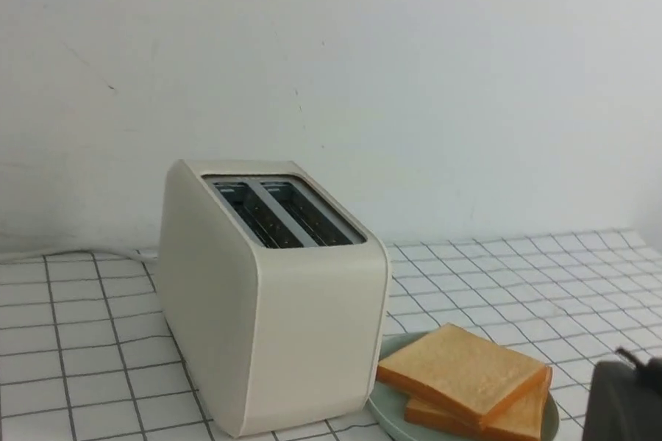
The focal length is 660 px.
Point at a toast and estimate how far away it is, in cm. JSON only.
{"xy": [452, 370], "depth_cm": 59.2}
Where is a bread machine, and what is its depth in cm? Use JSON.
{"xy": [273, 269], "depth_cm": 45.5}
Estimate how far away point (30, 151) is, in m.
0.684
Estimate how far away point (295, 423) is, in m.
0.519
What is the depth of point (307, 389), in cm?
50.8
